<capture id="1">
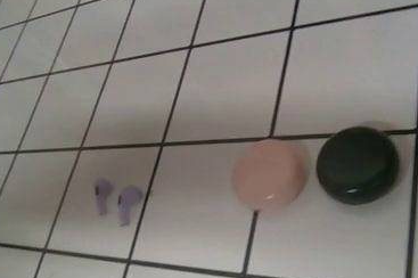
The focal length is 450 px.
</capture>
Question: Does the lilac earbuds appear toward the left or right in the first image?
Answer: left

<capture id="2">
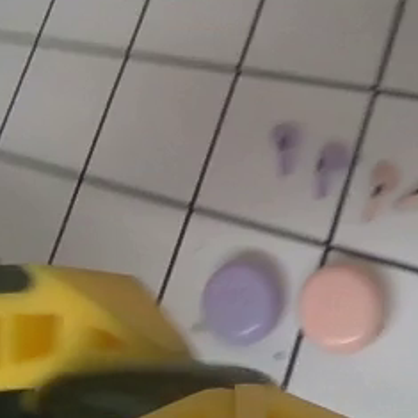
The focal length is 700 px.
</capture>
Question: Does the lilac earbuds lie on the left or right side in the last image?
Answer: right

